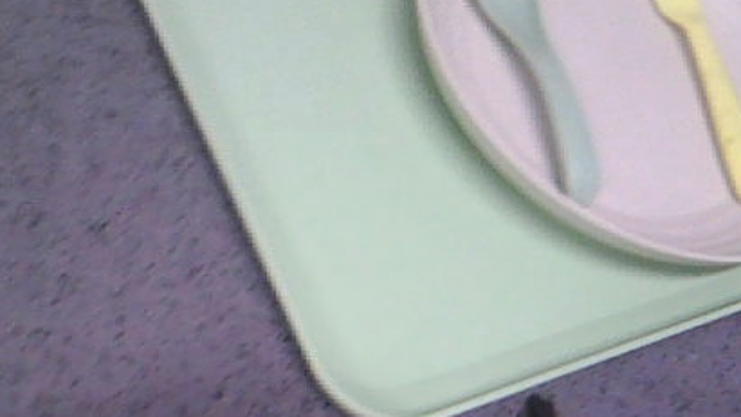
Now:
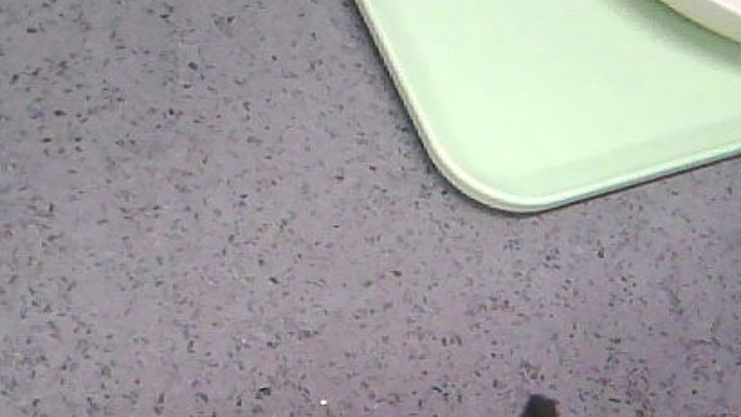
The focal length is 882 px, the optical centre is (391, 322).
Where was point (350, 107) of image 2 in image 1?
[230, 318]
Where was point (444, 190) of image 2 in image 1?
[326, 404]
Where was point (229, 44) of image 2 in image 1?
[109, 253]
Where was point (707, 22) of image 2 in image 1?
[581, 228]
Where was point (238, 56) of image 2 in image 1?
[118, 266]
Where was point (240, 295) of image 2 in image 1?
out of view
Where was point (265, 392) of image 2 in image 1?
out of view
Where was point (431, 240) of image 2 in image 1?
out of view
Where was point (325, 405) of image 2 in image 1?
out of view
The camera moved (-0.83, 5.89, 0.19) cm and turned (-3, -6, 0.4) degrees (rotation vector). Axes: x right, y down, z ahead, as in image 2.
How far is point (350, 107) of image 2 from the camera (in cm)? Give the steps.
Match in image 1: (230, 318)
Lens distortion: small
Without the rotation = (230, 318) rotated by (3, 6, -0.4) degrees = (324, 273)
Disparity in y = 273 - 107 = 166 px
Pixels from centre = 273 - 322 = -49 px
Depth = (focal length × move down - pixels from centre × move ahead) / disparity = (882 × 5.89 - (-49) × 0.19) / 166 = (5194.98 - (-9.31)) / 166 = 5204.29 / 166 = 31.4 cm
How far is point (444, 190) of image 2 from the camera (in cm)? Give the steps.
Match in image 1: (326, 404)
Lens distortion: small
Without the rotation = (326, 404) rotated by (3, 6, -0.4) degrees = (419, 358)
Disparity in y = 358 - 190 = 168 px
Pixels from centre = 358 - 322 = 36 px
Depth = (focal length × move down - pixels from centre × move ahead) / disparity = (882 × 5.89 - 36 × 0.19) / 168 = (5194.98 - 6.84) / 168 = 5188.14 / 168 = 30.9 cm
